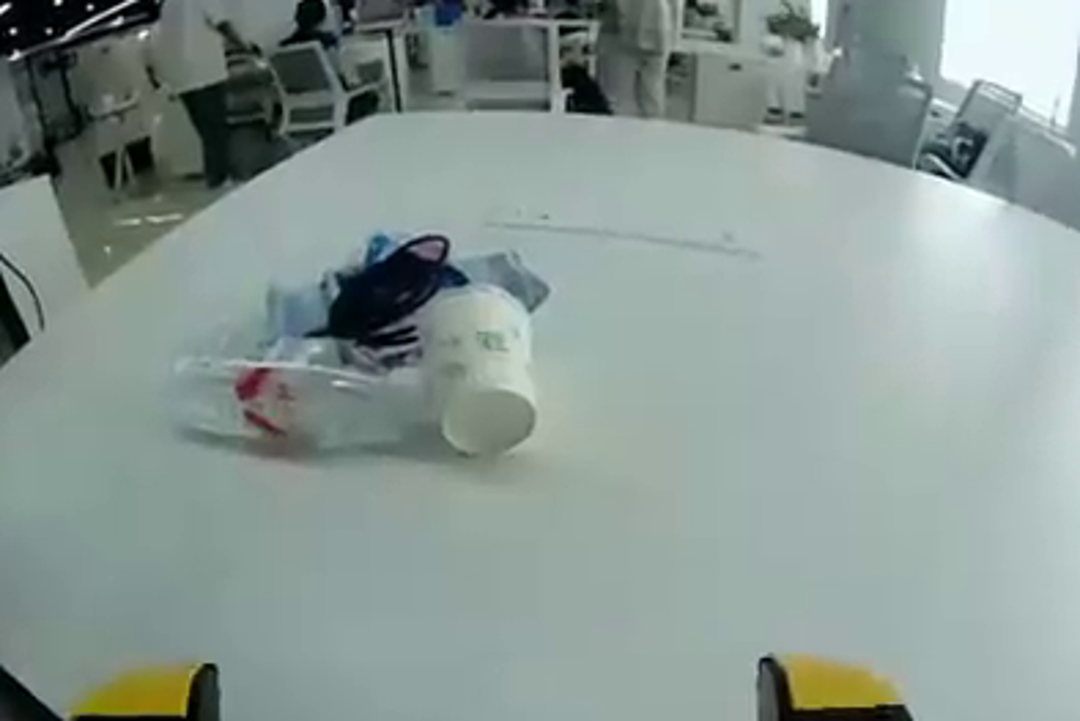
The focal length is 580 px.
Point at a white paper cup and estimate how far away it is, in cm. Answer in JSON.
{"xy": [478, 352], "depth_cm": 31.4}
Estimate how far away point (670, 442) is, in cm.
32.7
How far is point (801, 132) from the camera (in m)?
1.69
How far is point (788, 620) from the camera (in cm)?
23.2
